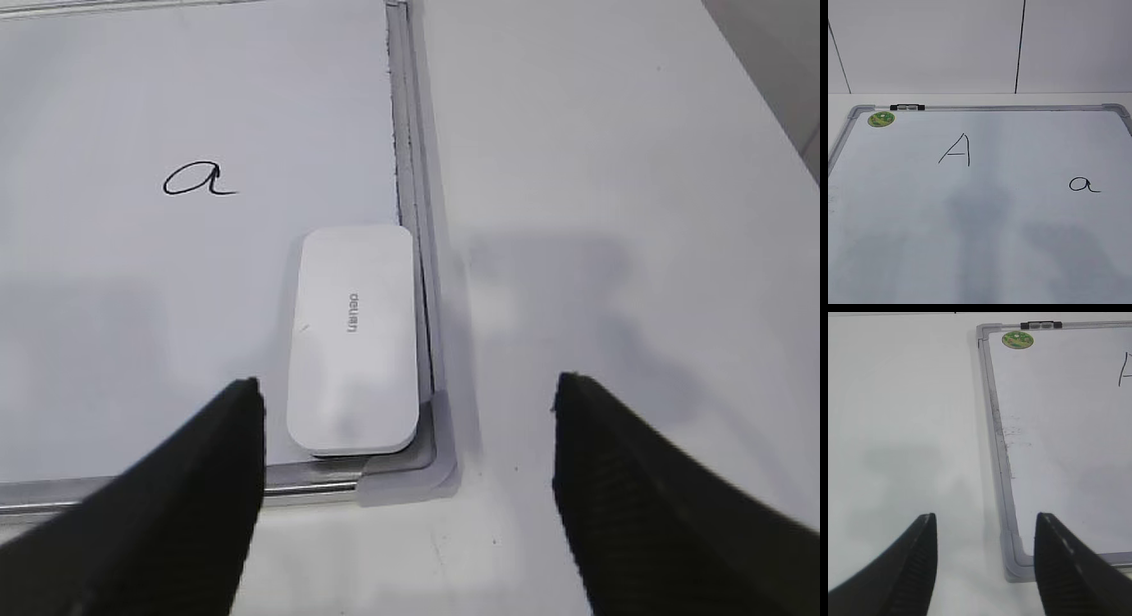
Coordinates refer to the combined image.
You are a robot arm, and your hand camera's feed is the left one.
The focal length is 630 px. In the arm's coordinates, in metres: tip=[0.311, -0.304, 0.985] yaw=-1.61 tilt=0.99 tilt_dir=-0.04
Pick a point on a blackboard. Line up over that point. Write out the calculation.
Blackboard: at (154, 334)
Spot straight below the gripper: (401, 571)
Gap right in the image ≈ -0.135 m
Gap up in the image ≈ 0.125 m
Image right, in the arm's axes = (cos(yaw), sin(yaw)) = (cos(-1.61), sin(-1.61)) = (-0.039, -0.999)
Image up, in the arm's axes = (-sin(yaw), cos(yaw)) = (0.999, -0.039)
Move = gap right × image right + gap up × image up = -0.135 × (-0.039, -0.999) + 0.125 × (0.999, -0.039) = (0.130, 0.130) m
Goal = tip + move = (0.311, -0.304) + (0.130, 0.130) = (0.441, -0.174) m
Distance to move = √(0.130² + 0.130²) = 0.184 m
Lined up to begin with (within 0.02 m)? 0.184 ≥ 0.02, so no
